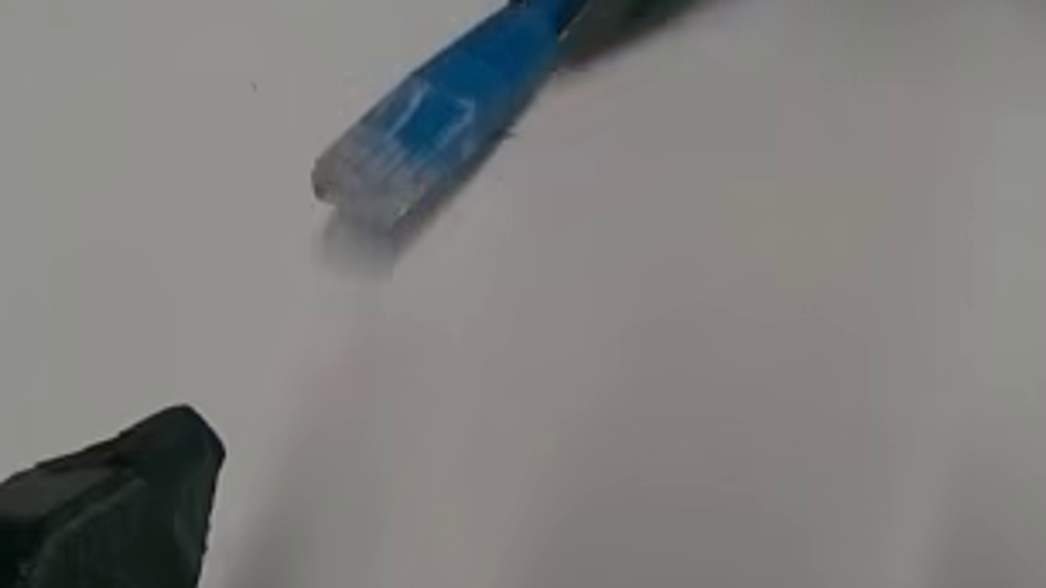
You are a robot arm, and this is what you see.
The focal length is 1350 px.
The estimated length of the held plug is 0.043 metres.
The held plug measures 0.014 metres across.
